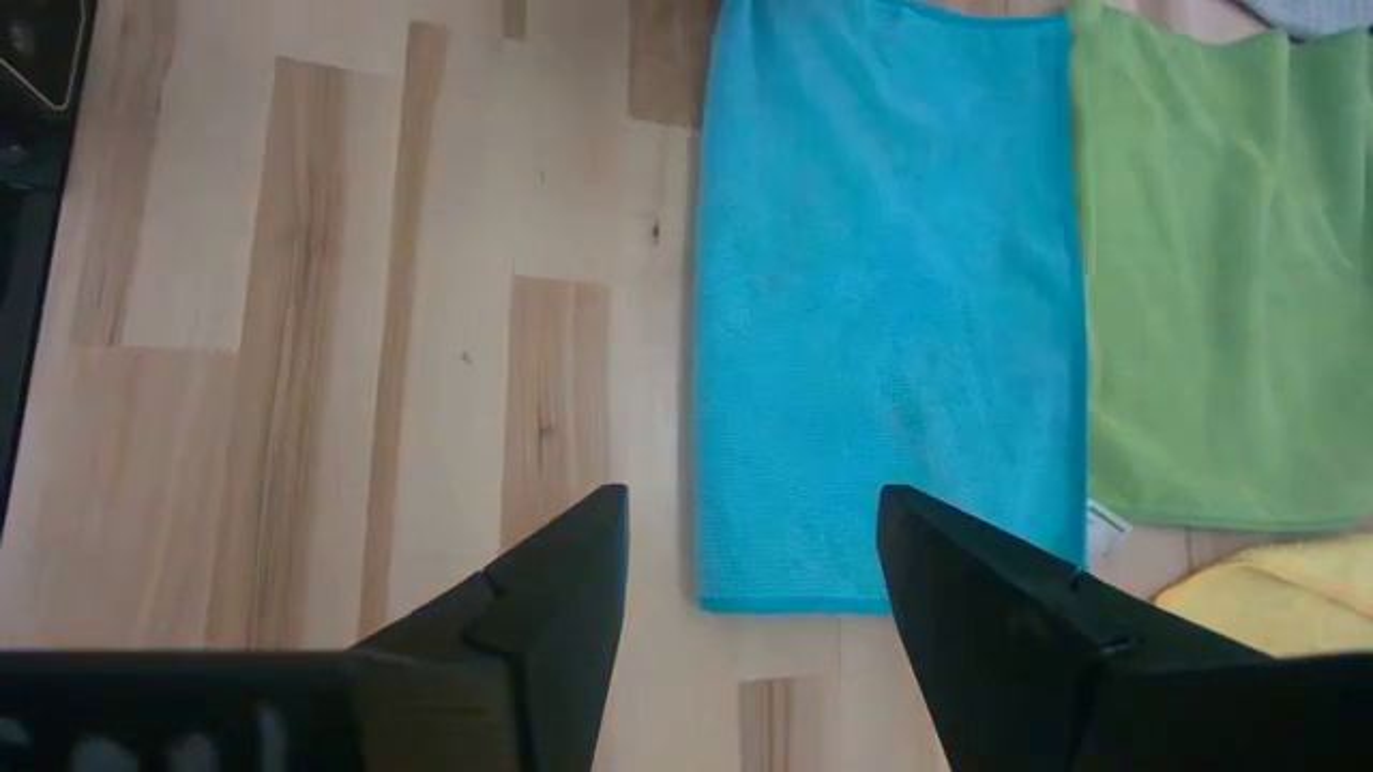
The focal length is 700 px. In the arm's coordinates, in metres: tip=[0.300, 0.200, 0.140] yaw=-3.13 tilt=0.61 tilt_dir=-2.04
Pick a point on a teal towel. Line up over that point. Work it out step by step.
Teal towel: pixel (880, 301)
Where the gripper would land: (589, 511)
Gap right in the picture ≈ 0.126 m
Gap up in the picture ≈ 0.093 m
Picture right, in the arm's axes = (cos(yaw), sin(yaw)) = (cos(-3.13), sin(-3.13)) = (-1.000, -0.012)
Picture up, in the arm's axes = (-sin(yaw), cos(yaw)) = (0.012, -1.000)
Move = gap right × picture right + gap up × picture up = 0.126 × (-1.000, -0.012) + 0.093 × (0.012, -1.000) = (-0.125, -0.095) m
Target = tip + move = (0.300, 0.200) + (-0.125, -0.095) = (0.175, 0.105) m
Distance to move = √((-0.125)² + (-0.095)²) = 0.157 m
Already lined up (within 0.02 m)? 0.157 ≥ 0.02, so no
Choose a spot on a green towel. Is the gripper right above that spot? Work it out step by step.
Green towel: pixel (1223, 256)
Where the gripper would land: (589, 511)
Gap right in the picture ≈ 0.354 m
Gap up in the picture ≈ 0.142 m
Picture right, in the arm's axes = (cos(yaw), sin(yaw)) = (cos(-3.13), sin(-3.13)) = (-1.000, -0.012)
Picture up, in the arm's axes = (-sin(yaw), cos(yaw)) = (0.012, -1.000)
Move = gap right × picture right + gap up × picture up = 0.354 × (-1.000, -0.012) + 0.142 × (0.012, -1.000) = (-0.352, -0.146) m
Target = tip + move = (0.300, 0.200) + (-0.352, -0.146) = (-0.052, 0.054) m
Distance to move = √((-0.352)² + (-0.146)²) = 0.381 m
Lined up (within 0.02 m)? 0.381 ≥ 0.02, so no
